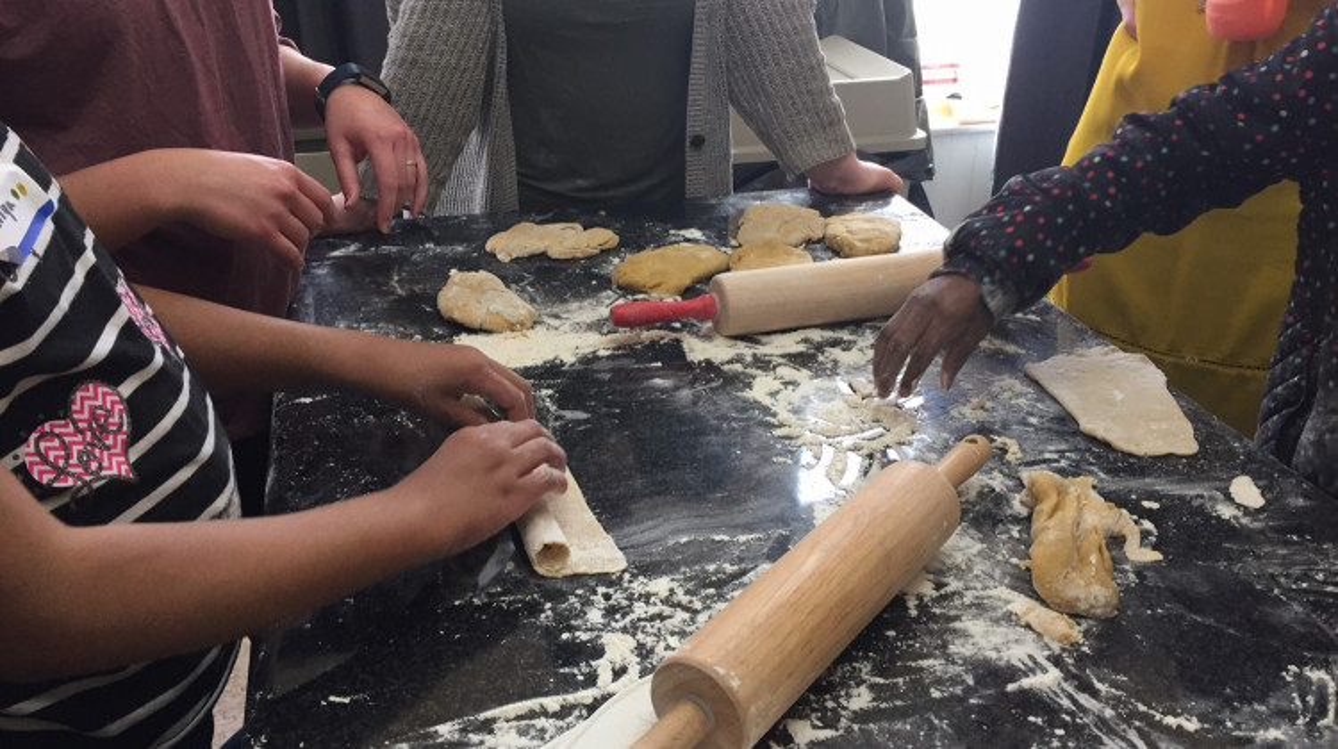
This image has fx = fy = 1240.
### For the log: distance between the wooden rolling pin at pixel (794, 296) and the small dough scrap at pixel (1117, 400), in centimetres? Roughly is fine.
31 cm

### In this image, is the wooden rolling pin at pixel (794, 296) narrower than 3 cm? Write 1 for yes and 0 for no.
0

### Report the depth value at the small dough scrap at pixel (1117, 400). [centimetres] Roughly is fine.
107 cm

